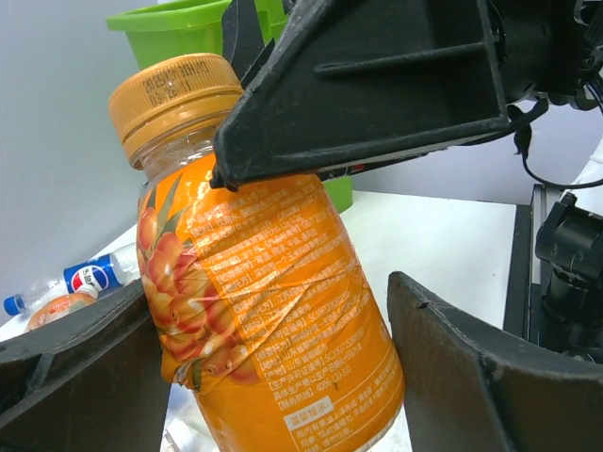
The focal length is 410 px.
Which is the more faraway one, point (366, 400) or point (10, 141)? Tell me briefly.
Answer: Point (10, 141), it's more distant.
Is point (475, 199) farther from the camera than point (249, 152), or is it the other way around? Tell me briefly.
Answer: Point (475, 199) is the more distant one.
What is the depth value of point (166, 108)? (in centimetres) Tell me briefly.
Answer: 10.9 centimeters.
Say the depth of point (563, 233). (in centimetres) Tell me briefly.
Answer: Looks like 41.2 centimeters.
